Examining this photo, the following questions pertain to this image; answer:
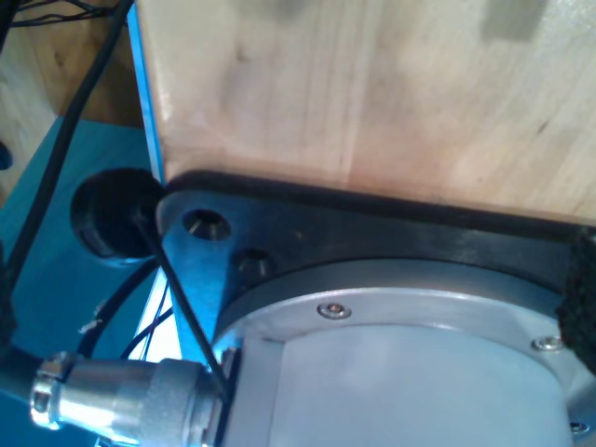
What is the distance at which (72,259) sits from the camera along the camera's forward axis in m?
0.927

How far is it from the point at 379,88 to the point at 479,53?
18 mm

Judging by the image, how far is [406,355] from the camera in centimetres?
13.3

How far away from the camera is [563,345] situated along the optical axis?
0.467 ft

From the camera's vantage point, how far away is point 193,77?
109 mm

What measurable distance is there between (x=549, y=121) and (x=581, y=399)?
9.6cm

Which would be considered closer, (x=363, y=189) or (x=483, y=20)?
(x=483, y=20)

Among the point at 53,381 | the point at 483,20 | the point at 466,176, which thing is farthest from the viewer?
the point at 53,381

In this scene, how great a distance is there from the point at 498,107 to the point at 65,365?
0.122 m

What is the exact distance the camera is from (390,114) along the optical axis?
109 mm

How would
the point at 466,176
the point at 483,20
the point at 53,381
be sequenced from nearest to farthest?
the point at 483,20 < the point at 466,176 < the point at 53,381

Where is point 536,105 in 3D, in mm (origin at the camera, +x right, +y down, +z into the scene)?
(44, -22, 104)

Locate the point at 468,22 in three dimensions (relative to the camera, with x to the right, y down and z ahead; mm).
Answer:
(28, -34, 94)

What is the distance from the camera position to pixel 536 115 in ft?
0.346

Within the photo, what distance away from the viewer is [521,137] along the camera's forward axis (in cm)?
10.9

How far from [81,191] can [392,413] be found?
0.285 ft

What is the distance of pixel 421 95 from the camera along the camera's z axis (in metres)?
0.105

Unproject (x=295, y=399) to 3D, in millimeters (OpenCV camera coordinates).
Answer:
(0, 41, 135)

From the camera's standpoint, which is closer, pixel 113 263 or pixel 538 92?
pixel 538 92

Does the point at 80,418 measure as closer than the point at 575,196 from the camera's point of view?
No

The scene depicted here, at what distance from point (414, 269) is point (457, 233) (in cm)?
1.3

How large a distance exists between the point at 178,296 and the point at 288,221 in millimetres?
31

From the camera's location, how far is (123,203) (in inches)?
5.33
